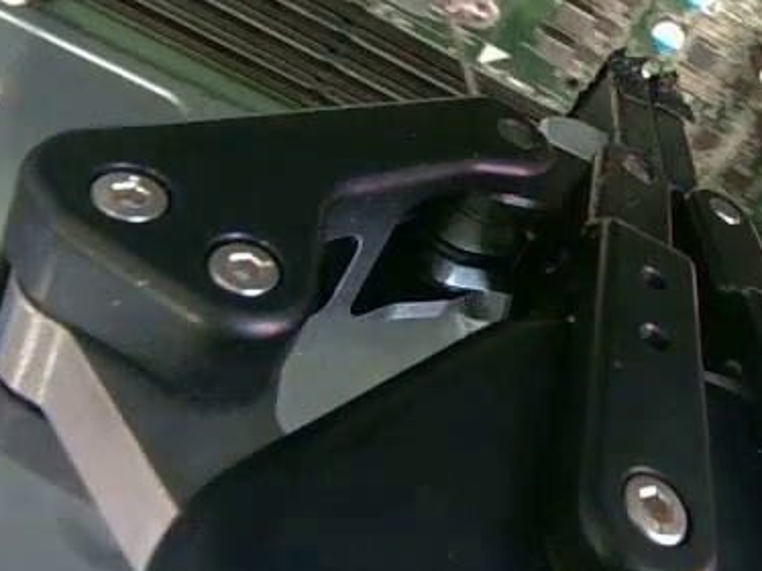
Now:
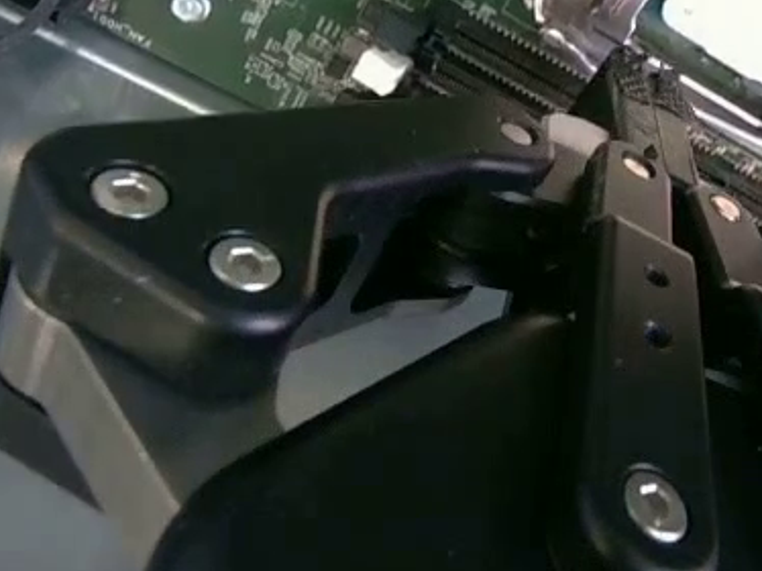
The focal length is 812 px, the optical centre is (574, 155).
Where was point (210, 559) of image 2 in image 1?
on the gripper
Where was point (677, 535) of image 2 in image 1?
on the gripper
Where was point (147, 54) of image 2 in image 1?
out of view
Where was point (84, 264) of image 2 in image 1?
on the gripper
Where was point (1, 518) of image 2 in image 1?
out of view
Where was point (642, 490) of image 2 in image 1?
on the gripper
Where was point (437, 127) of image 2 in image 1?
on the gripper
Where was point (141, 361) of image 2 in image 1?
on the gripper
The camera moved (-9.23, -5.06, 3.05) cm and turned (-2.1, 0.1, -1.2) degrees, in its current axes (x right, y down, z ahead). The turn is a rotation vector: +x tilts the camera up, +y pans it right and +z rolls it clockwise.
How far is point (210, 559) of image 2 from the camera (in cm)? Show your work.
In image 1: it moves with the camera, so can't triangulate
Estimated depth ≈ 5.1 cm
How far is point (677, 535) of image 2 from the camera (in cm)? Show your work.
In image 1: it moves with the camera, so can't triangulate
Estimated depth ≈ 6.1 cm
